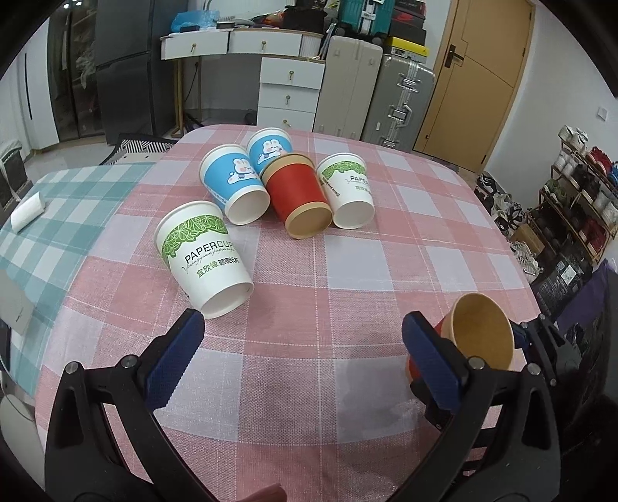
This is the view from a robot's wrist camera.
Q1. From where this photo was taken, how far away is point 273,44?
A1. 102.6 cm

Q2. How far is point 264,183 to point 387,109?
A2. 143.6 cm

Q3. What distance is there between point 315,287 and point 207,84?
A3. 222.2 cm

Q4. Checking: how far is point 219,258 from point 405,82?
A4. 158.7 cm

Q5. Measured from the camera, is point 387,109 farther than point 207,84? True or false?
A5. False

